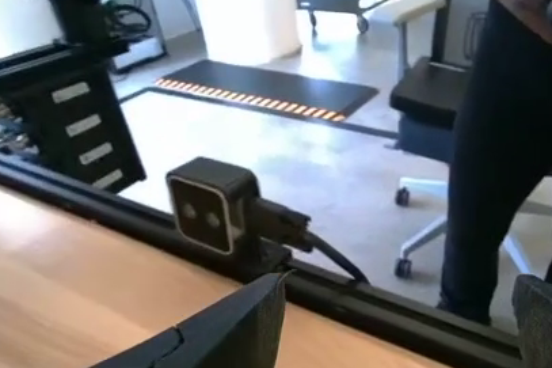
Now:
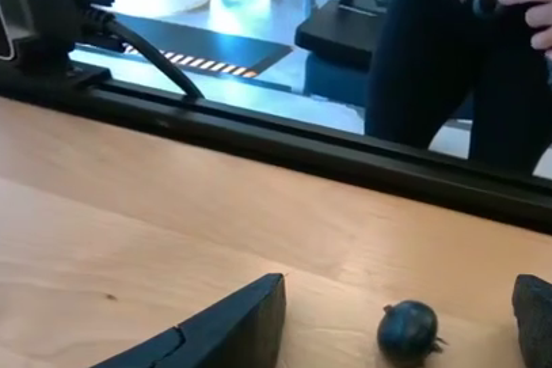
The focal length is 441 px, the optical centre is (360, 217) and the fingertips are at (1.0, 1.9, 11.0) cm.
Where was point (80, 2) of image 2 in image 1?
[284, 220]
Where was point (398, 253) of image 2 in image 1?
out of view
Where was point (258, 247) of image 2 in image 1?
out of view
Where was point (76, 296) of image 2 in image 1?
out of view
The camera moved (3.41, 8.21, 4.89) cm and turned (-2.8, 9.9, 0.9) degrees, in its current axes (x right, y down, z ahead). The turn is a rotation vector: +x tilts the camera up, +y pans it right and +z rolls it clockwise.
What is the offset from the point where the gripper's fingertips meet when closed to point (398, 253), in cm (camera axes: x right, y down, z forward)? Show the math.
In image 1: out of view, so can't triangulate
Depth ≈ 14.1 cm
Right of the camera = (x − centre x) × depth / focal length = (398 − 360) × 14.1 / 441 = 1.2 cm
Down from the camera = (y − centre y) × depth / focal length = (253 − 217) × 14.1 / 441 = 1.2 cm
From the fingertips = (right, down, depth) − fingertips = (1.2, 1.2, 14.1) − (1.0, 1.9, 11.0) = (0.2, -0.7, 3.1) cm
Would the fingertips close on that exact spot? no
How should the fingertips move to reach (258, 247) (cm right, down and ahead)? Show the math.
In image 1: out of view, so can't triangulate
Depth ≈ 13.8 cm
Right of the camera = (x − centre x) × depth / focal length = (258 − 360) × 13.8 / 441 = -3.2 cm
Down from the camera = (y − centre y) × depth / focal length = (247 − 217) × 13.8 / 441 = 0.9 cm
From the fingertips = (right, down, depth) − fingertips = (-3.2, 0.9, 13.8) − (1.0, 1.9, 11.0) = (-4.2, -1.0, 2.8) cm
Would the fingertips close on that exact spot? no
